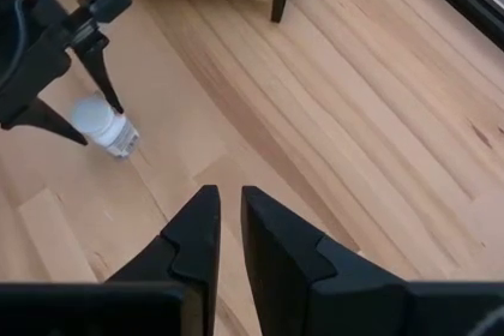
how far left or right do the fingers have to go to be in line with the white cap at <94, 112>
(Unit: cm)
Left 10.4 centimeters.
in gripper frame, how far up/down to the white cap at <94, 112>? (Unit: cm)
Down 5.3 centimeters.
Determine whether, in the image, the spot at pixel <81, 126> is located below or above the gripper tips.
Above.
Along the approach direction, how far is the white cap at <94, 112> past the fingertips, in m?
0.245 meters.
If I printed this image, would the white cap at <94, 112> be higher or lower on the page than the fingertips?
Higher.
